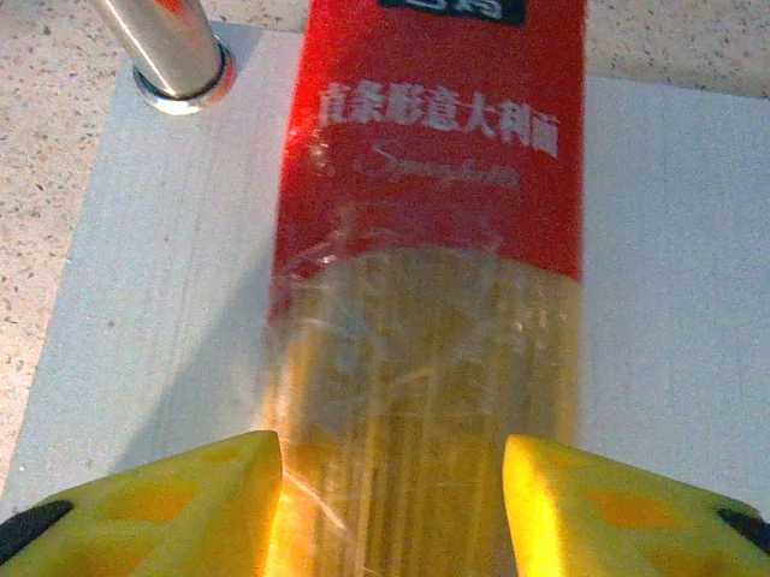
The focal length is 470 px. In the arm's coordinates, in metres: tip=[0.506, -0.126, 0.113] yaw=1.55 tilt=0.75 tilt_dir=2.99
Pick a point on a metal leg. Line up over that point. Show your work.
Metal leg: pixel (175, 54)
Spot straight below the gripper: (390, 458)
Gap right in the image ≈ -0.060 m
Gap up in the image ≈ 0.107 m
Image right, in the arm's axes = (cos(yaw), sin(yaw)) = (cos(1.55), sin(1.55)) = (0.021, 1.000)
Image up, in the arm's axes = (-sin(yaw), cos(yaw)) = (-1.000, 0.021)
Move = gap right × image right + gap up × image up = -0.060 × (0.021, 1.000) + 0.107 × (-1.000, 0.021) = (-0.108, -0.058) m
Target = tip + move = (0.506, -0.126) + (-0.108, -0.058) = (0.398, -0.184) m
Distance to move = √((-0.108)² + (-0.058)²) = 0.123 m
Lined up before the move (within 0.02 m)? 0.123 ≥ 0.02, so no
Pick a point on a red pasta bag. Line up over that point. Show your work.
Red pasta bag: pixel (433, 180)
Spot straight below the gripper: (390, 458)
Gap right in the image ≈ 0.010 m
Gap up in the image ≈ 0.063 m
Image right, in the arm's axes = (cos(yaw), sin(yaw)) = (cos(1.55), sin(1.55)) = (0.021, 1.000)
Image up, in the arm's axes = (-sin(yaw), cos(yaw)) = (-1.000, 0.021)
Move = gap right × image right + gap up × image up = 0.010 × (0.021, 1.000) + 0.063 × (-1.000, 0.021) = (-0.063, 0.011) m
Target = tip + move = (0.506, -0.126) + (-0.063, 0.011) = (0.443, -0.115) m
Distance to move = √((-0.063)² + 0.011²) = 0.064 m
Lined up before the move (within 0.02 m)? 0.064 ≥ 0.02, so no
